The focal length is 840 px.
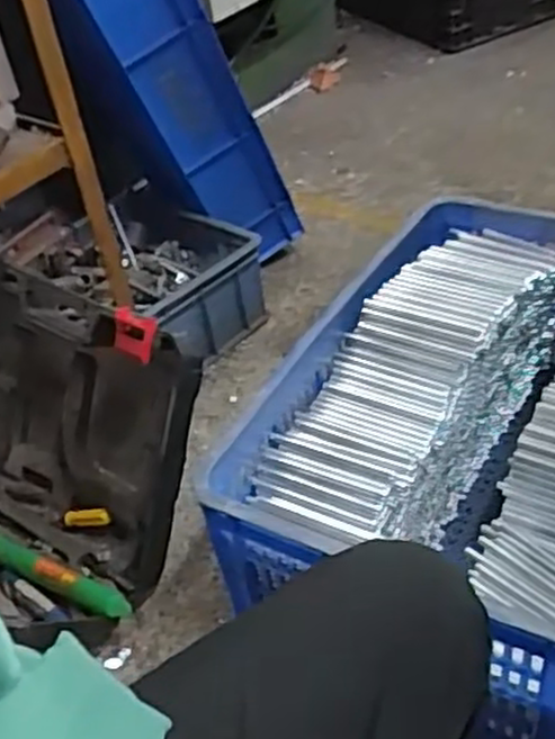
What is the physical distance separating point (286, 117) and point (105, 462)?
1.130 meters

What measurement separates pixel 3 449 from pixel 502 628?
0.719m

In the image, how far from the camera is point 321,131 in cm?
183.1

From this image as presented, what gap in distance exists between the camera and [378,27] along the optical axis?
2080 mm

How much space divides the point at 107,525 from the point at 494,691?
18.95 inches

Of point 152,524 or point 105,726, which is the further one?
point 152,524

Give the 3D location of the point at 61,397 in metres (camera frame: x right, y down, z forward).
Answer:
(-0.257, 0.035, 1.023)

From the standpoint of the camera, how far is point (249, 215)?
1.390 meters

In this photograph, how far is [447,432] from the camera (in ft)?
2.998

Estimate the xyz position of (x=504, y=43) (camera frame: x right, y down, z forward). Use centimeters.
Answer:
(53.5, -76.0, 202.6)

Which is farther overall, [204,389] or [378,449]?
[204,389]

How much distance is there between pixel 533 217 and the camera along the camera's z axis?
1092 mm

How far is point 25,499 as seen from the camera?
42.30 inches

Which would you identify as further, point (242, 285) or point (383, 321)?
point (242, 285)

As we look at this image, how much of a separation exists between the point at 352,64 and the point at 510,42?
1.221 feet

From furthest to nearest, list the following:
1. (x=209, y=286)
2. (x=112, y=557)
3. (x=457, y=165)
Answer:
(x=457, y=165)
(x=209, y=286)
(x=112, y=557)

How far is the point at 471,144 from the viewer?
62.93 inches

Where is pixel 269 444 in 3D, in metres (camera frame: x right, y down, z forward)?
(-0.008, 0.080, 0.880)

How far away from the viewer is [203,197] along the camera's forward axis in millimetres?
1359

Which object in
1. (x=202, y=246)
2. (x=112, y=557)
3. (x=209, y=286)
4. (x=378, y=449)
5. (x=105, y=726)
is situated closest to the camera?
(x=105, y=726)

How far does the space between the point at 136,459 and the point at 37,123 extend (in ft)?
1.291

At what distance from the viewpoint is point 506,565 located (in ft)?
2.757

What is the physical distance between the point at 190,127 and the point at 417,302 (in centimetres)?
47.1
